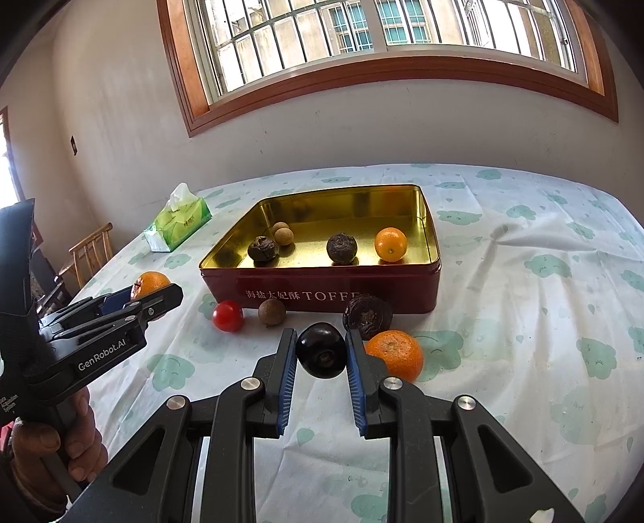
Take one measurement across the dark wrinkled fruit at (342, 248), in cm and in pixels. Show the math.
True span ≈ 3.4 cm
Edges: (327, 243), (356, 254)
Apparent span = √((356 − 327)² + (254 − 243)²) = 31 px
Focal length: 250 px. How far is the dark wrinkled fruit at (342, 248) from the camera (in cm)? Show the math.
Depth = focal length × true span ÷ apparent span = 250 × 3.4 ÷ 31 = 27.4 cm
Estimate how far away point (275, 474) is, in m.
0.12
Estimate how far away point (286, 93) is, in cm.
59.3
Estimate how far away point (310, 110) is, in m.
0.61
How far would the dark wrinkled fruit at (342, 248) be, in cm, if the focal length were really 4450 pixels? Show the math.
Depth = focal length × true span ÷ apparent span = 4450 × 3.4 ÷ 31 = 488.1 cm
